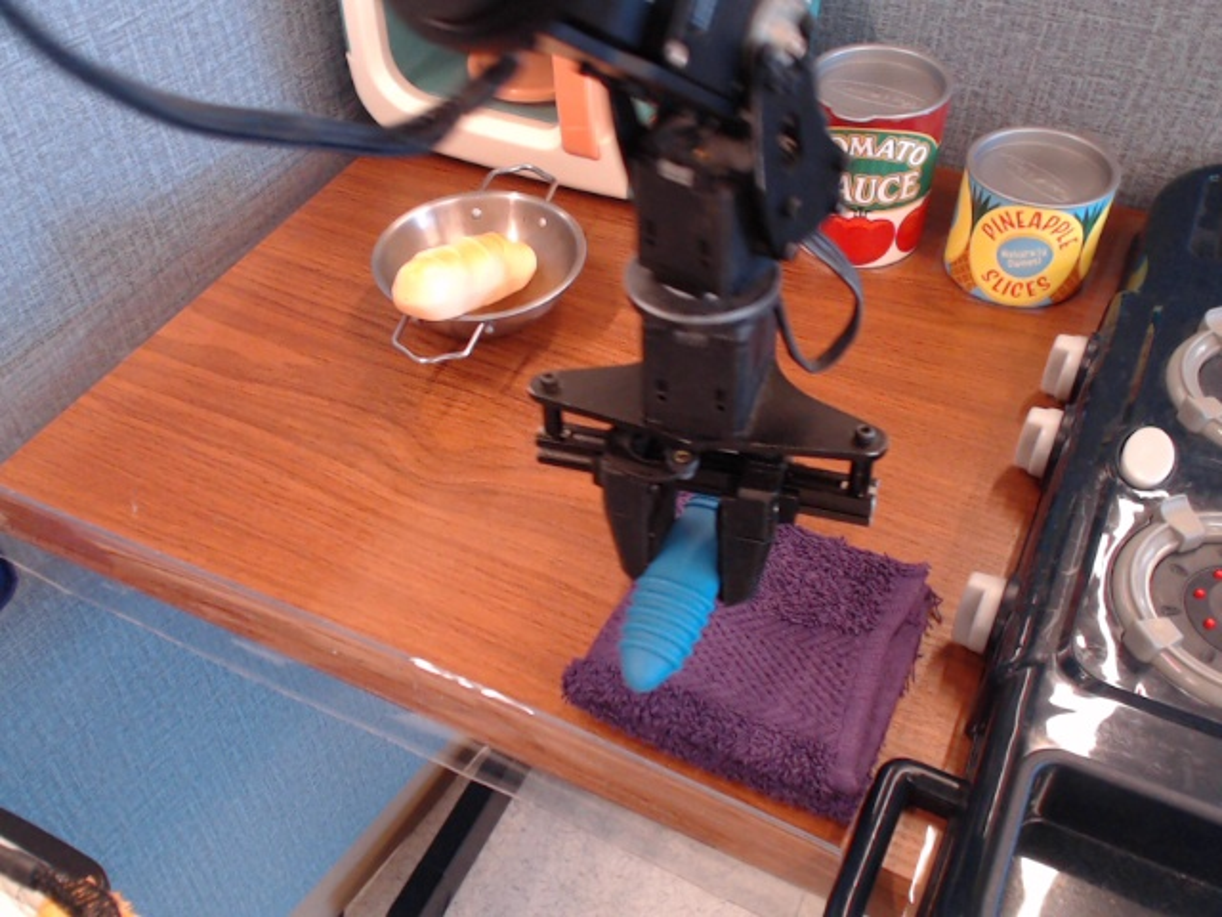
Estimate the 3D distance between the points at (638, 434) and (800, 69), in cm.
11.9
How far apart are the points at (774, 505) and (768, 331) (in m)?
0.049
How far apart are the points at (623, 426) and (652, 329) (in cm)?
4.6
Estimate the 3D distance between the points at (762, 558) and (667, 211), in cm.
11.0
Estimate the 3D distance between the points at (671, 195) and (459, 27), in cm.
9.4
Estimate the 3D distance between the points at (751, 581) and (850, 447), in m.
0.057
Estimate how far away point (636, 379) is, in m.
0.338
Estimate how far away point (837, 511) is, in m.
0.328
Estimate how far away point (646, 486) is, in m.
0.336
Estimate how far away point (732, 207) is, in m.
0.269
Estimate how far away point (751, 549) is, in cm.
33.6
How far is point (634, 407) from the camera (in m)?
0.328
